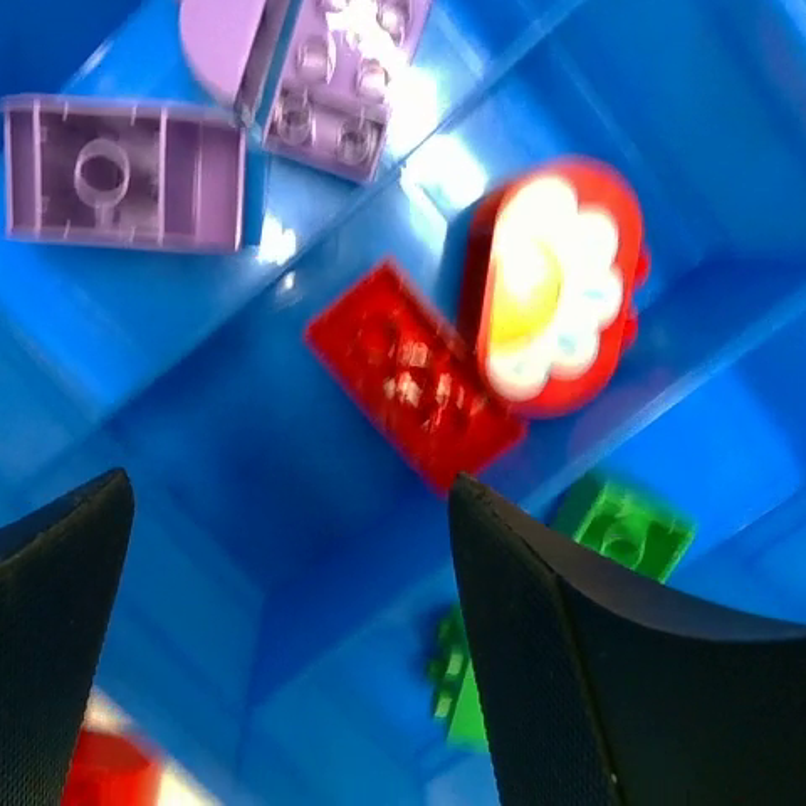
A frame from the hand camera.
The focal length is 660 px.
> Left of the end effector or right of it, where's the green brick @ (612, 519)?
right
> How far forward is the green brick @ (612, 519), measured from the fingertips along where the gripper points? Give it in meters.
0.022
